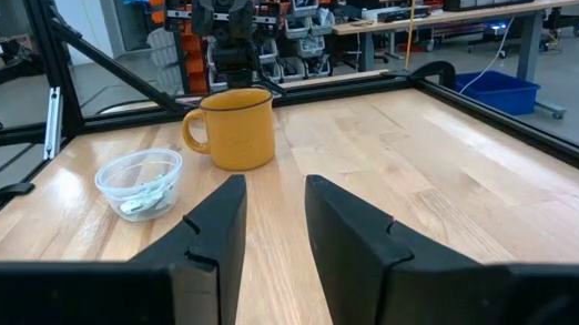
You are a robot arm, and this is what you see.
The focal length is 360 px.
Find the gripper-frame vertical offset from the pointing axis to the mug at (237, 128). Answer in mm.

111 millimetres down.

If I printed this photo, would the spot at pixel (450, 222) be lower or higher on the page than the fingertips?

Lower.

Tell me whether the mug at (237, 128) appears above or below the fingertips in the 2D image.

Above.

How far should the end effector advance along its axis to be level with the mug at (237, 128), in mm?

Around 354 millimetres.

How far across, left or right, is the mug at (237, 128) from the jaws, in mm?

14 millimetres to the left.

